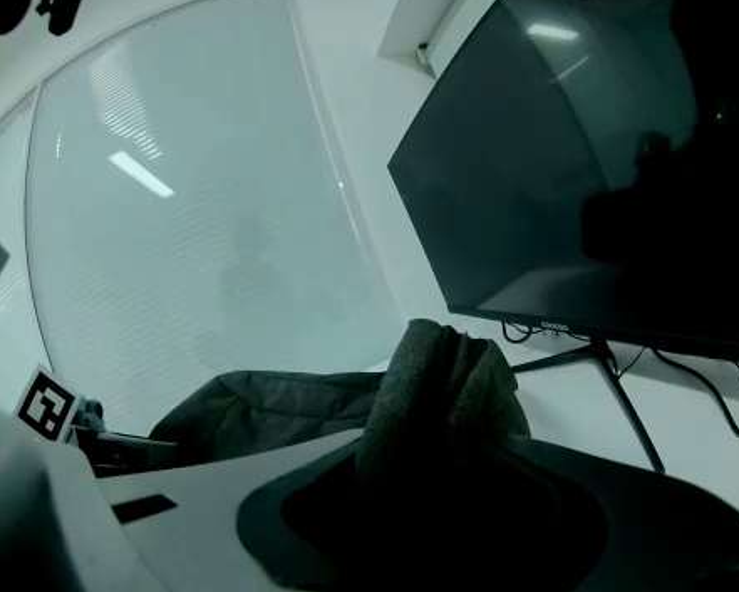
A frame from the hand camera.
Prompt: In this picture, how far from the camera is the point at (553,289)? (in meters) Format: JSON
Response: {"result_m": 0.236}

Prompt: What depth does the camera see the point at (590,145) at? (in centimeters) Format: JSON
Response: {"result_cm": 13.3}

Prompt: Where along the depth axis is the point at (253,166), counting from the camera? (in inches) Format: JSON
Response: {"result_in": 26.9}

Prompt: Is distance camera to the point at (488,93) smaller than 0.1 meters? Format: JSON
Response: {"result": false}

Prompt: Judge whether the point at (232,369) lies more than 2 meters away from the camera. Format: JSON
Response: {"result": false}

